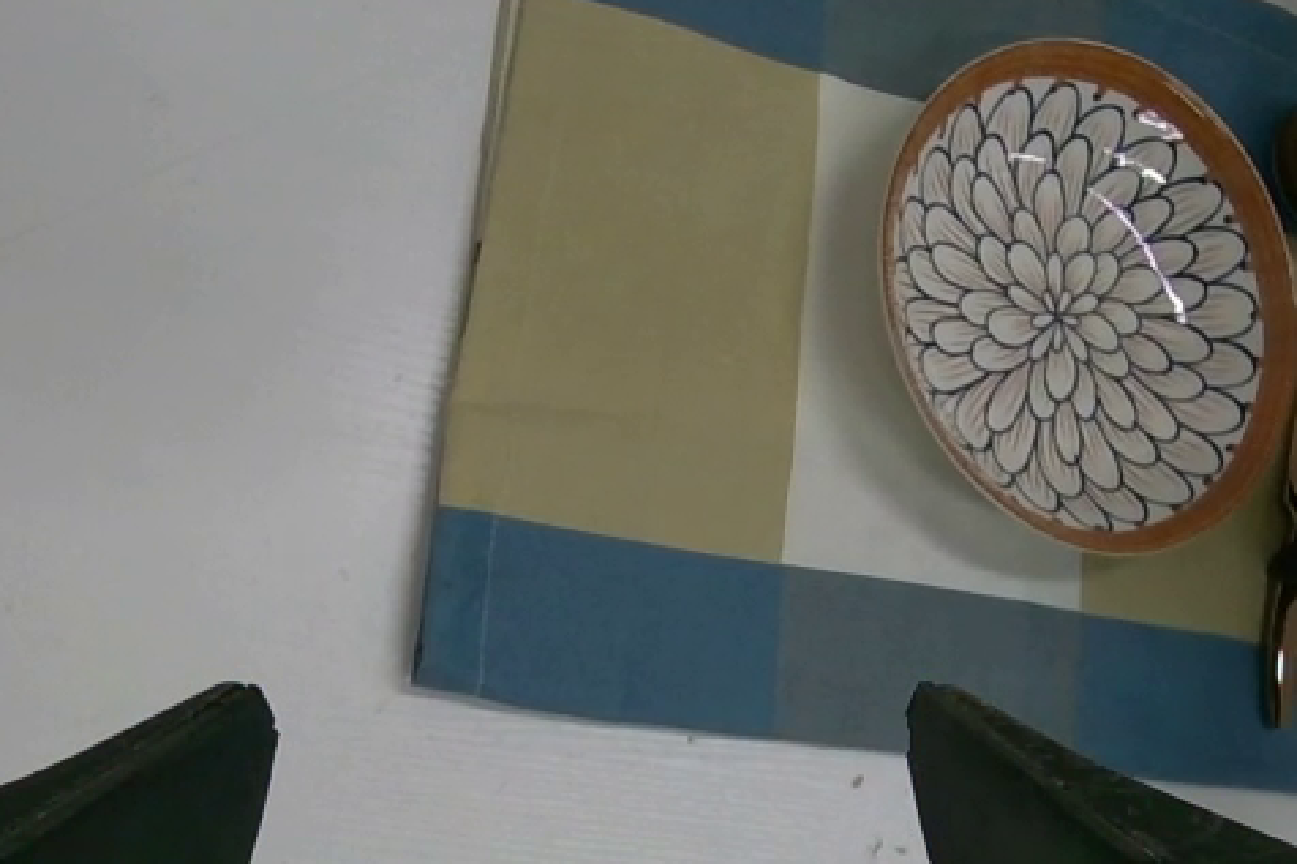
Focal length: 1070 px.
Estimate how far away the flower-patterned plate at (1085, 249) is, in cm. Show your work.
Real size ≈ 20.3 cm
Edge pixels: (1091, 44), (1091, 549)
Size in the image = 549 - 44 = 505 px
Depth = focal length * real size / size in the image = 1070 * 20.3 / 505 = 43.0 cm
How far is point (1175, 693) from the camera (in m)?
0.452
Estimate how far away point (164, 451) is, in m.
0.333
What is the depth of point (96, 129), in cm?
33.2
